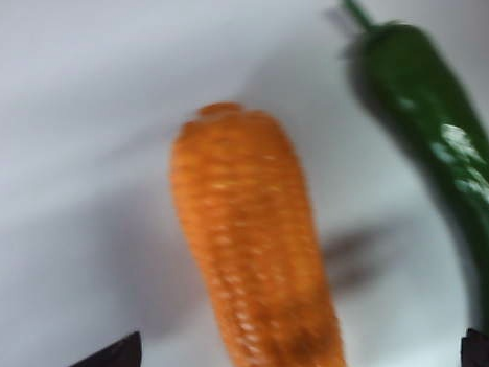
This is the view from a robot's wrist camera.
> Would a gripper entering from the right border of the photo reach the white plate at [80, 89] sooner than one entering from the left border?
no
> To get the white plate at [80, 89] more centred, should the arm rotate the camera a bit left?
yes
